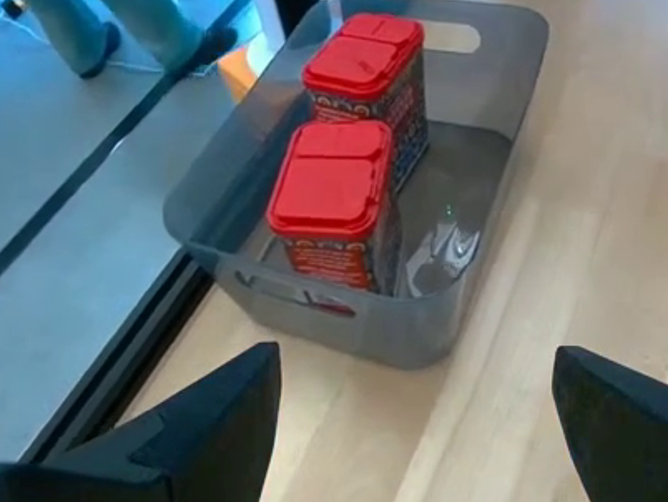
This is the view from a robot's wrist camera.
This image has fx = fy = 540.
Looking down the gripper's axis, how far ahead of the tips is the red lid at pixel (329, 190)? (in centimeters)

Roughly 13.3 centimetres

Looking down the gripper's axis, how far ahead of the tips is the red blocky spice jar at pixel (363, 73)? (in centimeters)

Roughly 19.3 centimetres

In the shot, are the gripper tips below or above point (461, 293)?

Below

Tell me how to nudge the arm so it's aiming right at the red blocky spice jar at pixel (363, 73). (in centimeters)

0.7 centimetres left; 5.9 centimetres up

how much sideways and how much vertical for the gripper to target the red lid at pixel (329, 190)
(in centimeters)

2.2 centimetres left; 1.1 centimetres up

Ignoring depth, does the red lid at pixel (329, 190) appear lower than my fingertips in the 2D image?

No

